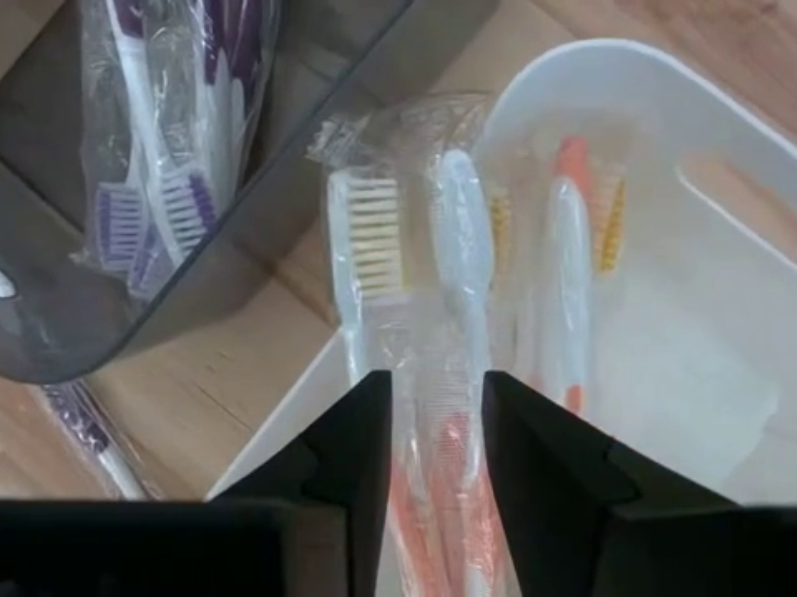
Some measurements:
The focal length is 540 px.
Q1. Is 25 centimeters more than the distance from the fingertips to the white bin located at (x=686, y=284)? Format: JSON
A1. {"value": true}

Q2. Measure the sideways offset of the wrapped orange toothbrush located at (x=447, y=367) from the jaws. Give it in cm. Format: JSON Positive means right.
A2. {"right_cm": 0.3}

